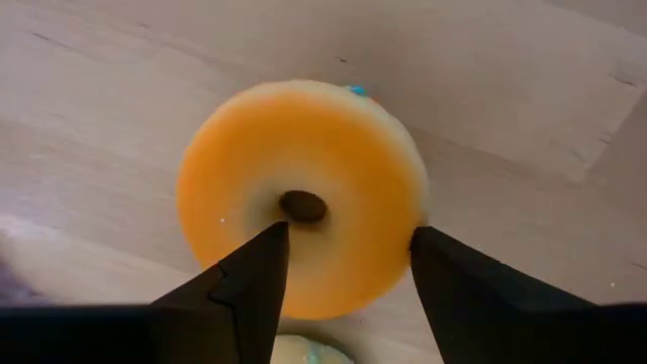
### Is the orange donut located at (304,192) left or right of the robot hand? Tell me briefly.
The lateral correction needed for the orange donut located at (304,192) is to the left.

